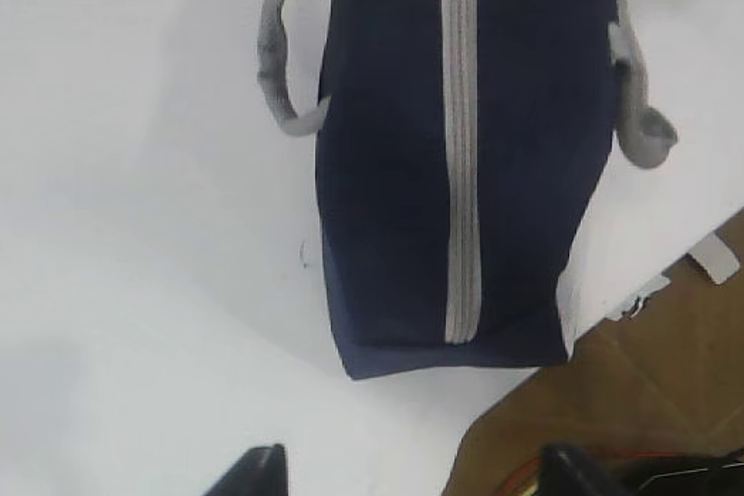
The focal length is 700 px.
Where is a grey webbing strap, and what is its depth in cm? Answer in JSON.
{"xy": [648, 135], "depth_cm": 34.3}
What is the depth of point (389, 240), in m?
0.303
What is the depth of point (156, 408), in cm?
41.8
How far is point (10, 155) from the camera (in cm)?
47.1
